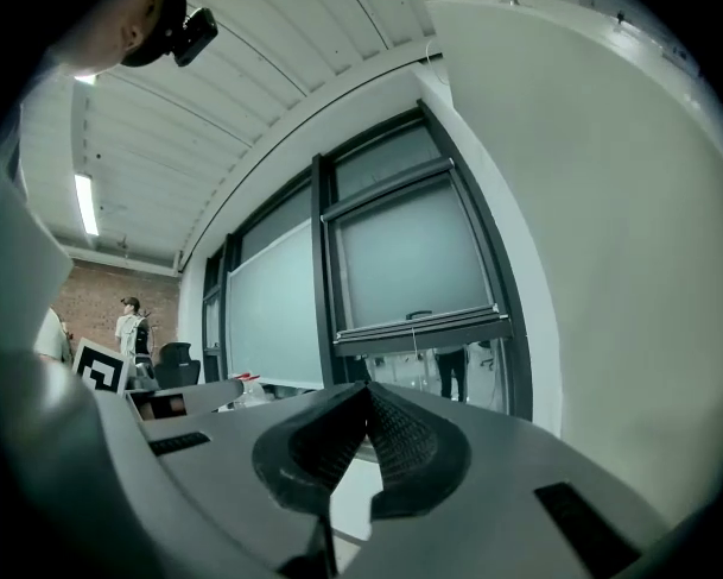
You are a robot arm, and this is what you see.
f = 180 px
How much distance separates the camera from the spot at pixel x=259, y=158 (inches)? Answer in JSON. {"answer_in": 50.5}
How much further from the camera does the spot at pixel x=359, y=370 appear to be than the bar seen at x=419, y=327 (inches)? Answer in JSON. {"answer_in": 9.1}
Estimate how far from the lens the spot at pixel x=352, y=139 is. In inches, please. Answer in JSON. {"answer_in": 47.4}
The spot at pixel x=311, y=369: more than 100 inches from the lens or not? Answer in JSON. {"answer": false}
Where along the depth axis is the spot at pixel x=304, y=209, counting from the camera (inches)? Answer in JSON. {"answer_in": 57.7}
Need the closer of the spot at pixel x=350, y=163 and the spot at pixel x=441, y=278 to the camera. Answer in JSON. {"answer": "spot at pixel x=441, y=278"}
